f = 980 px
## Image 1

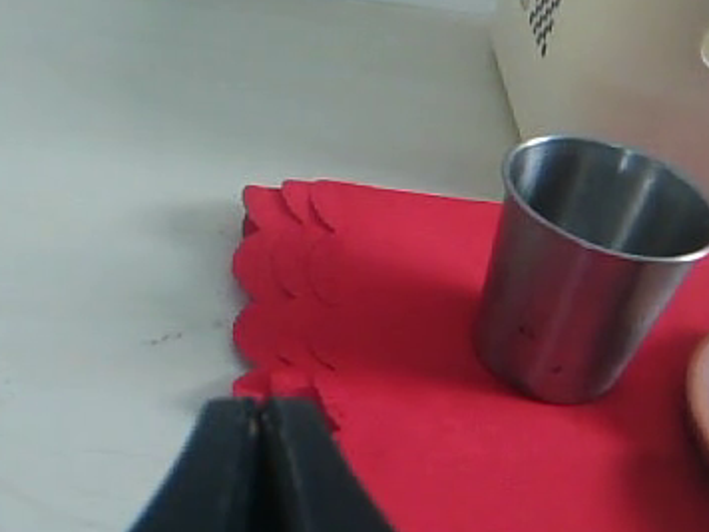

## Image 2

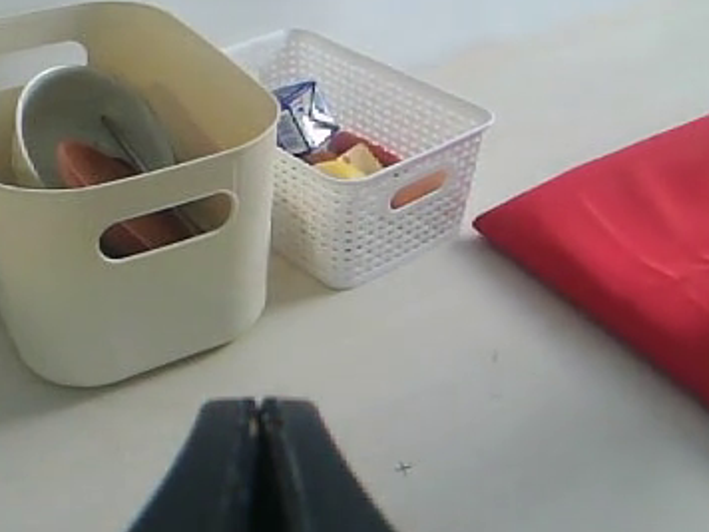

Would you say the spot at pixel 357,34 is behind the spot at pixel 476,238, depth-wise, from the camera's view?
Yes

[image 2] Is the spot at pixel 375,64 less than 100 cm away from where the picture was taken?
Yes

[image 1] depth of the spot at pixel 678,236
The spot at pixel 678,236 is at a depth of 36.0 cm.

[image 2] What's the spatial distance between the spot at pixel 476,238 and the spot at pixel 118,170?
The straight-line distance between the spot at pixel 476,238 and the spot at pixel 118,170 is 24.9 cm.

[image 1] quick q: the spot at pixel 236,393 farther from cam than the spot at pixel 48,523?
Yes

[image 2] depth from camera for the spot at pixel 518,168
Looking through the camera, the spot at pixel 518,168 is about 76.8 cm away.

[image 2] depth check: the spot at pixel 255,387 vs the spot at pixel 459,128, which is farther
Out of the spot at pixel 255,387 and the spot at pixel 459,128, the one further from the camera is the spot at pixel 459,128.

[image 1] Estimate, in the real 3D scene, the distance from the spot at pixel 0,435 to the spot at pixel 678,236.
distance from the spot at pixel 0,435 to the spot at pixel 678,236 is roughly 24.3 cm

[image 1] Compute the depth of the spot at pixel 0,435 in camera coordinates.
The camera is separated from the spot at pixel 0,435 by 31.9 cm.

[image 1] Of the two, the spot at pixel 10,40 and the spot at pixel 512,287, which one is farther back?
Of the spot at pixel 10,40 and the spot at pixel 512,287, the one farther from the camera is the spot at pixel 10,40.

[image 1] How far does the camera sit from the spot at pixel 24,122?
The spot at pixel 24,122 appears at a camera distance of 46.9 cm.

